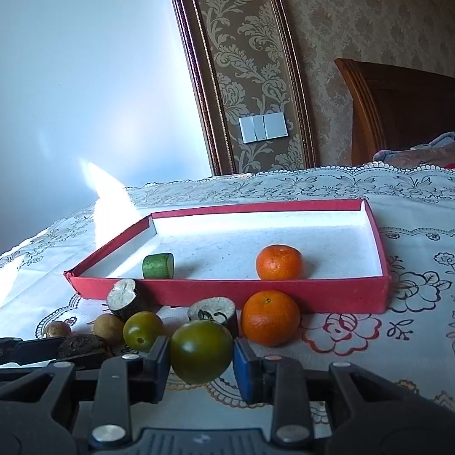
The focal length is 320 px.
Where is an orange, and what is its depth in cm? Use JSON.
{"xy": [269, 316], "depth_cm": 20.9}
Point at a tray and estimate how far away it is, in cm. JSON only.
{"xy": [213, 244], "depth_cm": 40.2}
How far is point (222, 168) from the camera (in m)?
0.993
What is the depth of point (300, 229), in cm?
38.1
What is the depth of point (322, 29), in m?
0.934
